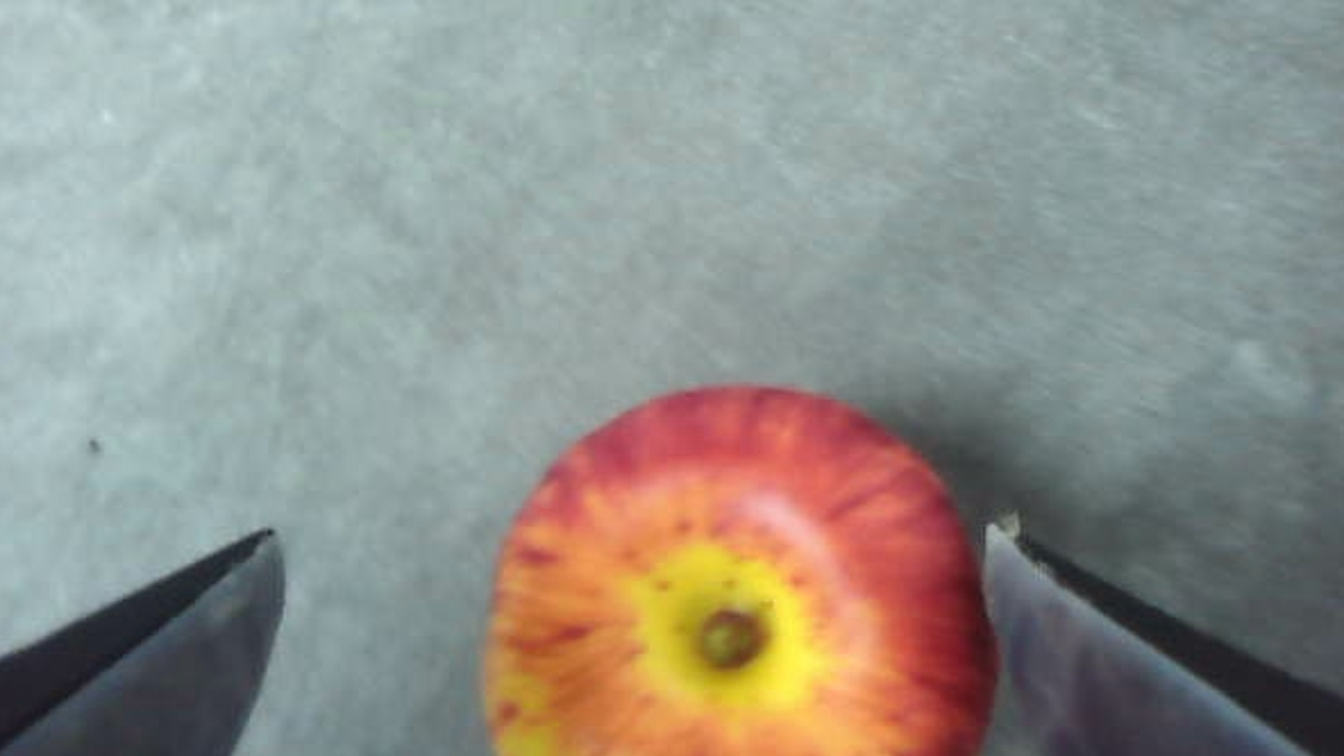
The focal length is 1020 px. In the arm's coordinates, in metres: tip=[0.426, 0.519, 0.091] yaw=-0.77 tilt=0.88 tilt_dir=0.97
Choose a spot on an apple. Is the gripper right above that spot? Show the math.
Apple: at (736, 636)
Going straight down, the gripper lands at: (648, 557)
Offset right in the picture ~ 0.010 m
Offset up in the picture ~ -0.011 m
Picture right, in the arm's axes = (cos(yaw), sin(yaw)) = (cos(-0.77), sin(-0.77)) = (0.718, -0.696)
Picture up, in the arm's axes = (-sin(yaw), cos(yaw)) = (0.696, 0.718)
Move = offset right * picture right + offset up * picture up = 0.010 * (0.718, -0.696) + (-0.011) * (0.696, 0.718) = (0.000, -0.015) m
Goal = tip + move = (0.426, 0.519) + (0.000, -0.015) = (0.426, 0.504) m
Distance to move = sqrt(0.000**2 + (-0.015)**2) = 0.015 m
Lined up (within 0.02 m)? 0.015 < 0.02, so yes
